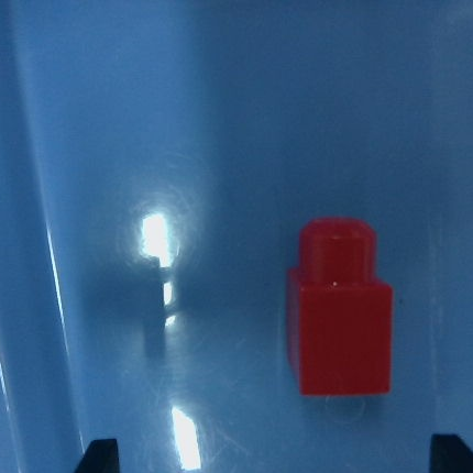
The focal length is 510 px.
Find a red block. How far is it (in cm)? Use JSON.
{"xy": [340, 307], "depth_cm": 16.7}
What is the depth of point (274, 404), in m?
0.204
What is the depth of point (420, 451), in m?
0.211
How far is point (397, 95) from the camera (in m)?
0.183
